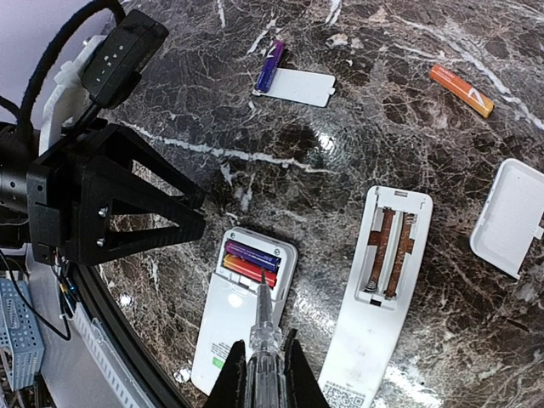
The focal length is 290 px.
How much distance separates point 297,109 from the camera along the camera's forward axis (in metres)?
0.195

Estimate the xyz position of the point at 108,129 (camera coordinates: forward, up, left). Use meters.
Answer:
(0.168, 0.049, 0.102)

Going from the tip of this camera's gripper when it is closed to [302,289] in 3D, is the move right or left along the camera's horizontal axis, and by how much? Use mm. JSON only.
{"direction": "right", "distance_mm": 24}

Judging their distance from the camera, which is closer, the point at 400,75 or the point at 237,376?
the point at 237,376

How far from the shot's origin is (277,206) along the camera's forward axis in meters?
0.196

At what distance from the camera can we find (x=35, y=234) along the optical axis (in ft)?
0.406

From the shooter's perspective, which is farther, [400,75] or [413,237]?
[400,75]

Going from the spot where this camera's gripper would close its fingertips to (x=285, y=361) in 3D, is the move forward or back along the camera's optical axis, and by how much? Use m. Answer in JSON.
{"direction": "back", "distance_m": 0.018}

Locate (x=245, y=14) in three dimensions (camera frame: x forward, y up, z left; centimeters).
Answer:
(23.2, 17.8, 1.7)

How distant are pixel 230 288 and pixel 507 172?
0.602ft

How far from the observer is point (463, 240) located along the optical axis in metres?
0.132

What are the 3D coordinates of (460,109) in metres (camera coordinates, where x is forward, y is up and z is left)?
(0.137, 0.055, -0.114)

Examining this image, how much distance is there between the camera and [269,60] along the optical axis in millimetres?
199

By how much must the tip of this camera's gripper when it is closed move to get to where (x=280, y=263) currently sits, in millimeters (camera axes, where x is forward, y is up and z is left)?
(82, 16, -10)

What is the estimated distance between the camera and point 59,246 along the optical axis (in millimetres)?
132

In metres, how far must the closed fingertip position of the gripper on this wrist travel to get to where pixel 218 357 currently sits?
0.119

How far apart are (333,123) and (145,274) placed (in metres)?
0.221

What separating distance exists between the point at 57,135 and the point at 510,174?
247mm

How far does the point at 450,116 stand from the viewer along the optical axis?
0.459 feet

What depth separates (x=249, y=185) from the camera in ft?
0.689

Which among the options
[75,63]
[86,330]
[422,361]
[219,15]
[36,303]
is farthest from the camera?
[36,303]

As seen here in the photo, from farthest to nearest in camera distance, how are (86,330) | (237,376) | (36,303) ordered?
(36,303), (86,330), (237,376)

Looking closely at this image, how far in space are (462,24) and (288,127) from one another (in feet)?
0.473

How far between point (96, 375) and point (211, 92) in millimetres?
403

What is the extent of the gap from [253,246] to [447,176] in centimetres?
12.6

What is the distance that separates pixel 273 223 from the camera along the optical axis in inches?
7.76

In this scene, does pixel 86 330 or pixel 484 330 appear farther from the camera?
pixel 86 330
